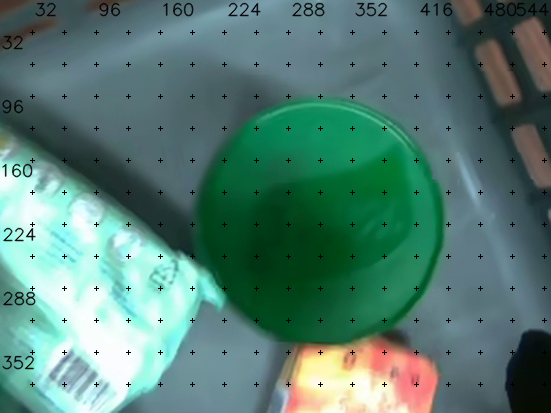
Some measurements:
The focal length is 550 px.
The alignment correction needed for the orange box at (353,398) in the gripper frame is 40 millimeters right and 91 millimeters down.
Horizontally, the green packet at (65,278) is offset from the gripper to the left.
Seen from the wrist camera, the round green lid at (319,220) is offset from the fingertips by 20 millimeters right.
